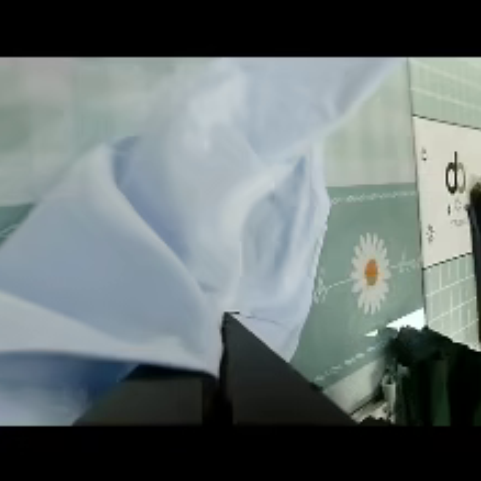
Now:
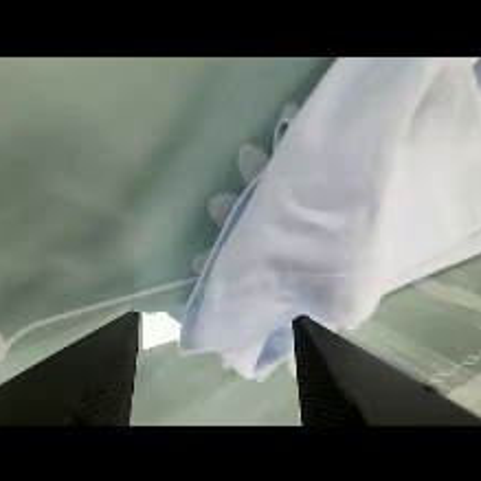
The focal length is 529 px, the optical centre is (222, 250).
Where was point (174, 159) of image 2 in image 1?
out of view
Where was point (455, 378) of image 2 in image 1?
out of view
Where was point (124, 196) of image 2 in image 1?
out of view
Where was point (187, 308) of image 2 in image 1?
out of view
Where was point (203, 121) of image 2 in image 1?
out of view
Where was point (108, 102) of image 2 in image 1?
out of view
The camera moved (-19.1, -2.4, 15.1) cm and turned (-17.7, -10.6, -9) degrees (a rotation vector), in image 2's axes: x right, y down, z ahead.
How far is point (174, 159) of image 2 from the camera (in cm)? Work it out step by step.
Match in image 1: out of view, so can't triangulate
Depth by eye ≈ 16.7 cm
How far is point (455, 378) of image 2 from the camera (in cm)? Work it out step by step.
Match in image 1: out of view, so can't triangulate
Depth by eye ≈ 33.7 cm
